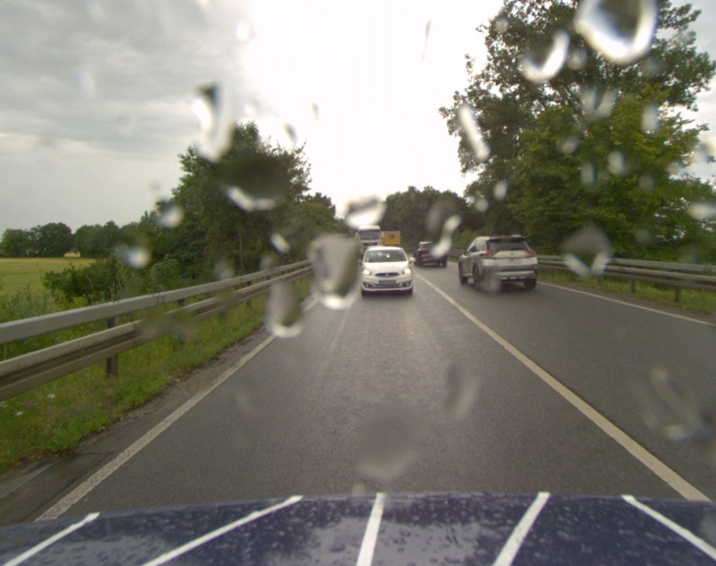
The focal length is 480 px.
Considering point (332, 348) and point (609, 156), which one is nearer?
point (332, 348)

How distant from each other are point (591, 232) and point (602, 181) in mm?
4983

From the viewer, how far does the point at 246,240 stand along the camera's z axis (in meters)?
27.1

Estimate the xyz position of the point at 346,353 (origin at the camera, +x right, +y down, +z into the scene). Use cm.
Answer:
(-18, 109, 759)

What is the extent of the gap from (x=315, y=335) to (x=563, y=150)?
61.9 feet

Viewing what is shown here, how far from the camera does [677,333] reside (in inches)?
316

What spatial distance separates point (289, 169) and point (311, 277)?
29.6ft

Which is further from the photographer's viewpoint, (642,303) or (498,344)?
(642,303)

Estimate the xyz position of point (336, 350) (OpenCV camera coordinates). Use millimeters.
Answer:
(-337, 1070, 7855)

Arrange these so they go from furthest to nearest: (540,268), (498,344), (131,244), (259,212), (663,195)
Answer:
(131,244) → (259,212) → (663,195) → (540,268) → (498,344)

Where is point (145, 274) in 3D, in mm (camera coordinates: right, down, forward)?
(-12458, -562, 28824)

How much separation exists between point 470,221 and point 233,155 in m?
46.5

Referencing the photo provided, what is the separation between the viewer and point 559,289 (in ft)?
49.0

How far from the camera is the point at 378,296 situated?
15230mm

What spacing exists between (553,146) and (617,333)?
17.0 m

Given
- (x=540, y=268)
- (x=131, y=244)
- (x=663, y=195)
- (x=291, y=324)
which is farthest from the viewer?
(x=131, y=244)

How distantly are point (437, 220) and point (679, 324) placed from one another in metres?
63.7

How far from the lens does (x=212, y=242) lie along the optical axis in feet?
107

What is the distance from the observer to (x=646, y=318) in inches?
373

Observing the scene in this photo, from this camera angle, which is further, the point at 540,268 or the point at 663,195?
the point at 663,195

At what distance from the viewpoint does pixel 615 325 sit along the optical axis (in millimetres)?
9005

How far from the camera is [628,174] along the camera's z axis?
66.8ft

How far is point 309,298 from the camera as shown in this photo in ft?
51.0
